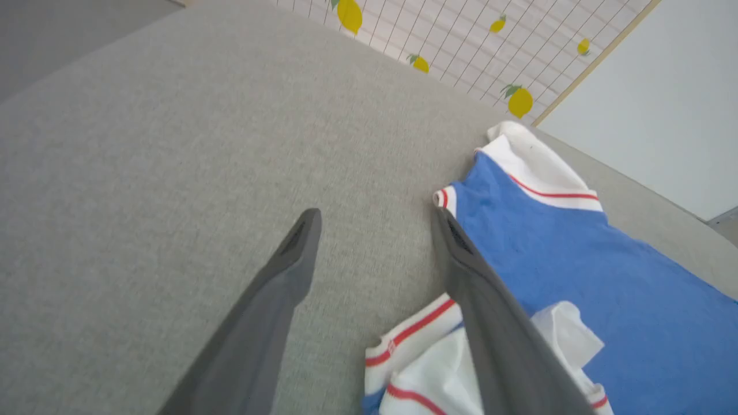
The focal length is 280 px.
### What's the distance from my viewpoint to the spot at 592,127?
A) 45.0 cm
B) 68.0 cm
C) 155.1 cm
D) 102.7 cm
D) 102.7 cm

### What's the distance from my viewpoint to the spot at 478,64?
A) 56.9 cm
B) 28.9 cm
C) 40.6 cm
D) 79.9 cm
D) 79.9 cm

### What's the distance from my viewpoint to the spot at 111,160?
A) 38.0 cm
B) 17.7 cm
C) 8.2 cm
B) 17.7 cm

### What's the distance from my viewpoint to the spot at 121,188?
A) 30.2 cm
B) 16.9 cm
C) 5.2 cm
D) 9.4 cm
B) 16.9 cm

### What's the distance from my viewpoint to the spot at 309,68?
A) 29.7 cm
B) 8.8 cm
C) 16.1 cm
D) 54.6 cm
A) 29.7 cm

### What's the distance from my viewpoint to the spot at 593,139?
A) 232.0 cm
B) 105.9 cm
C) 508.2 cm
B) 105.9 cm

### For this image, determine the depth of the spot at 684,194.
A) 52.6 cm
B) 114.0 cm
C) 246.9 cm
B) 114.0 cm

